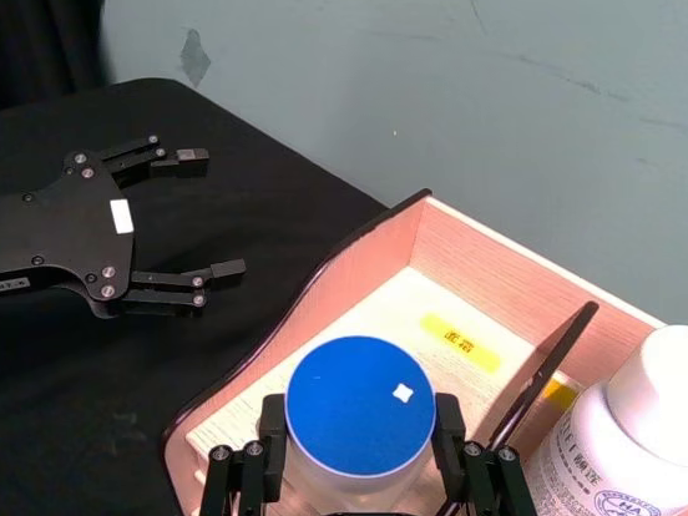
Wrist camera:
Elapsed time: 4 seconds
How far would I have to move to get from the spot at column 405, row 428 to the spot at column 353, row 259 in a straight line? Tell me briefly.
12.0cm

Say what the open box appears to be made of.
The open box seems to be made of wood or a wood-grain board.

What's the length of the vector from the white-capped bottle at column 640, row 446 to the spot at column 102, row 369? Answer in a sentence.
It's about 31.9cm.

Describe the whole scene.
A gripper at the bottom of the view holds a container with a round blue top over an open, pinkish wood-grain box with yellow labels inside. A white bottle with printed text is at the lower right, and a second black robotic gripper rests over a black cloth on the left. A plain grey-blue wall fills the background.

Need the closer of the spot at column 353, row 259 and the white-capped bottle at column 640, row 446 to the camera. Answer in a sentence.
The closer one is the white-capped bottle.

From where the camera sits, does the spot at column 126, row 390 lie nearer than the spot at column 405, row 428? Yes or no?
no

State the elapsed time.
4 seconds

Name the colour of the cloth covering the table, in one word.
Black

